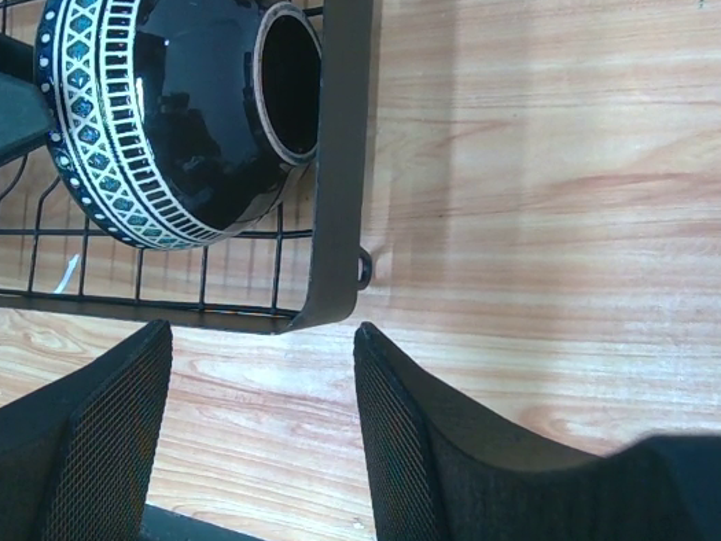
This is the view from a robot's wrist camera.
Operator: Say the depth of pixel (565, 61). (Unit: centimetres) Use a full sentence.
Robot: Pixel (565, 61) has a depth from the camera of 23.0 centimetres.
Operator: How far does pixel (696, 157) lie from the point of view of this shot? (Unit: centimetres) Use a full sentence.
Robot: Pixel (696, 157) appears at a camera distance of 21.7 centimetres.
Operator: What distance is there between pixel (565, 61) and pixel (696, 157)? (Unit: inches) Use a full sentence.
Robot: From pixel (565, 61) to pixel (696, 157) it is 2.2 inches.
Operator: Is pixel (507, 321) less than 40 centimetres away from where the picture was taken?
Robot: Yes.
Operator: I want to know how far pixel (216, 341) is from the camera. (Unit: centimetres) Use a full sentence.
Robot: Seen from the camera, pixel (216, 341) lies at a depth of 28.0 centimetres.
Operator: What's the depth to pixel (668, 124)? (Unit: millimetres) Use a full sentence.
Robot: The distance between the lens and pixel (668, 124) is 219 millimetres.
